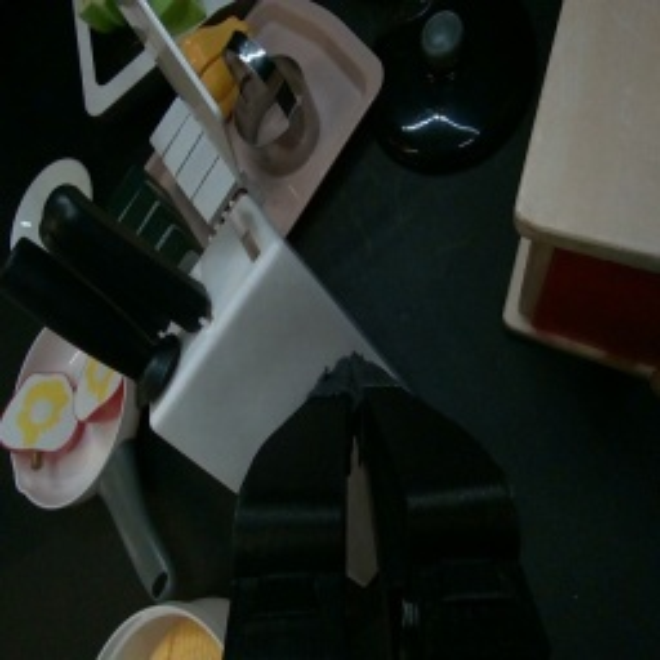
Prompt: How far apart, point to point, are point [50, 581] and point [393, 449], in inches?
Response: 12.7 in

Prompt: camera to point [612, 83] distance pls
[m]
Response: 0.139 m

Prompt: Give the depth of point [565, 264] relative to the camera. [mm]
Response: 164 mm

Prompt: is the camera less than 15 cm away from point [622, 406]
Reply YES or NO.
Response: NO

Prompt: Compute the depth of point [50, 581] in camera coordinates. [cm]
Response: 29.3 cm

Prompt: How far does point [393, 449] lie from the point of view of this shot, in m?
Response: 0.086 m

